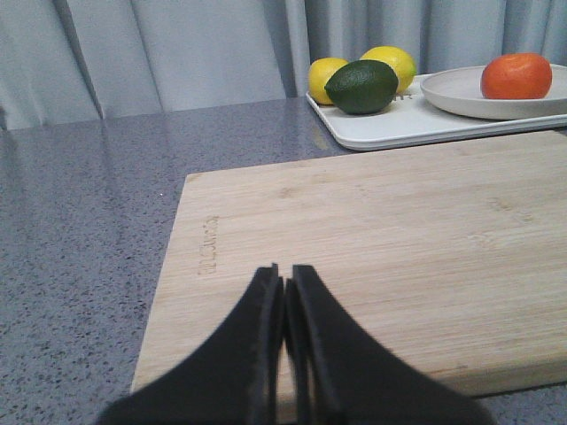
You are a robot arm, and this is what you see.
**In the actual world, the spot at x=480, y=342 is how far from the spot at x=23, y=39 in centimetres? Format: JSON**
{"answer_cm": 64.9}

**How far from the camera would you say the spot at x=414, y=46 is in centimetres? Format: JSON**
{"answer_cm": 68.7}

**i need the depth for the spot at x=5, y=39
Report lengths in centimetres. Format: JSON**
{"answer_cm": 58.3}

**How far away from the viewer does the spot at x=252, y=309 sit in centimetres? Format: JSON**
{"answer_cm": 9.4}

